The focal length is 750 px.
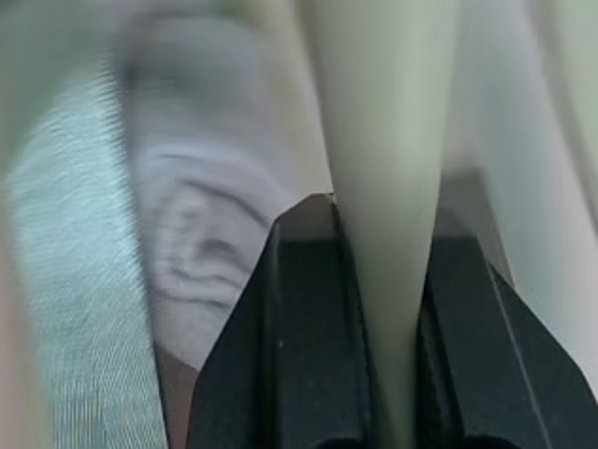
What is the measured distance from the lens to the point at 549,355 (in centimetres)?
6.9

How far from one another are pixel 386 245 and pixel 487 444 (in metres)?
0.020

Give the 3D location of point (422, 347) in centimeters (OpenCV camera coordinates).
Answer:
(1.1, 1.1, 7.0)

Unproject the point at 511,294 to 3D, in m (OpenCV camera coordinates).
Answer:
(0.020, 0.006, 0.072)

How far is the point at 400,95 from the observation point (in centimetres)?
7.3

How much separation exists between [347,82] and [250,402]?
0.031 m

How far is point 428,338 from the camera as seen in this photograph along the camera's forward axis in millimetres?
69

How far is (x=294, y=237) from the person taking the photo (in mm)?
73

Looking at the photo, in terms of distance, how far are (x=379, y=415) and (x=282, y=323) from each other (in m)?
0.012

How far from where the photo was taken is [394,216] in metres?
0.073

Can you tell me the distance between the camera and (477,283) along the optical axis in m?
0.071

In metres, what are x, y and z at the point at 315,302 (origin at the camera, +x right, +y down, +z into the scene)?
(0.001, 0.007, 0.069)

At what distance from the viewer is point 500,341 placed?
6.8 centimetres

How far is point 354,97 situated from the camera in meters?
0.074

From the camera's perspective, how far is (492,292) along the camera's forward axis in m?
0.071
